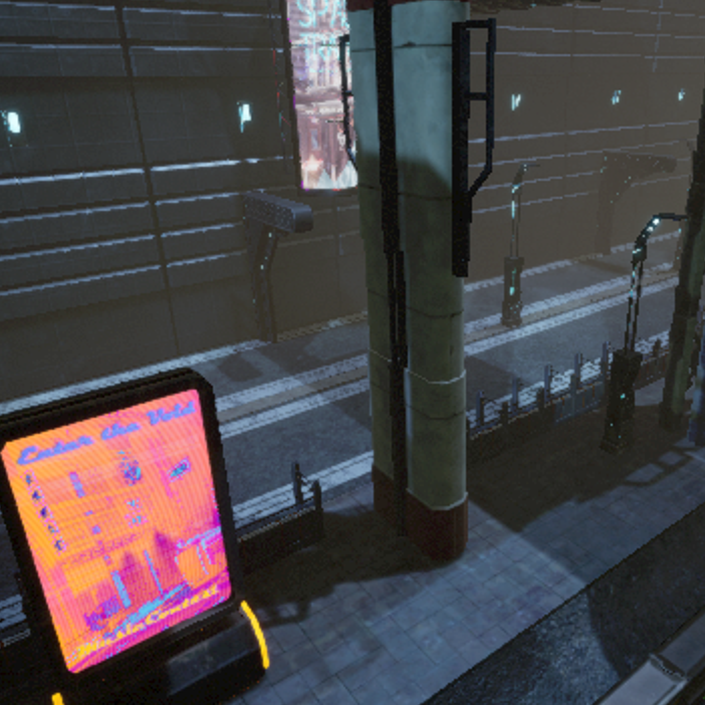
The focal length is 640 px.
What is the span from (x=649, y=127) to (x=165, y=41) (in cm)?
2338

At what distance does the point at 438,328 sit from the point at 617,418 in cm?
648

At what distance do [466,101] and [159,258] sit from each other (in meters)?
13.7

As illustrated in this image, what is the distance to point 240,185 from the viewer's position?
20675 mm

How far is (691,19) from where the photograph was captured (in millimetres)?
29571

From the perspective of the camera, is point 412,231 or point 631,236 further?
point 631,236

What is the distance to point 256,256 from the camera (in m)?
21.0

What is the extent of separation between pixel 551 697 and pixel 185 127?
17.3 metres

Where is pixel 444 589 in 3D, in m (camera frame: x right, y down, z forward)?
(1.65, 4.10, 11.09)

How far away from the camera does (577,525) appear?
40.3ft

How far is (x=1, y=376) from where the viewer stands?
19178 mm

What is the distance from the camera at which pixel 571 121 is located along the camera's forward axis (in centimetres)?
2764

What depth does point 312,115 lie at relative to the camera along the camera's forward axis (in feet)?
70.1

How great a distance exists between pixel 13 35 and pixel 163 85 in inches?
143

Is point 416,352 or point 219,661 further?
point 416,352

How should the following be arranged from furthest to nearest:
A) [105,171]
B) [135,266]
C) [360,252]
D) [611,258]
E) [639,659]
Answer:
[611,258] > [360,252] > [135,266] > [105,171] > [639,659]

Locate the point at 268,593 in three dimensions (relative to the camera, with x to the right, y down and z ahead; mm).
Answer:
(-1379, 4150, 11457)

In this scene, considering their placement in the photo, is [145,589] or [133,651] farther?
[145,589]

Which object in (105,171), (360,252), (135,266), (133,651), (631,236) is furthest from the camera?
(631,236)

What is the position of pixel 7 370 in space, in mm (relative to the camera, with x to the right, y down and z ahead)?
(-9368, 476, 19204)

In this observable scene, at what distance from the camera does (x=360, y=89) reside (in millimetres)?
9871

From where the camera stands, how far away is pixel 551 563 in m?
11.4

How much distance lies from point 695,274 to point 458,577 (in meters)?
8.33
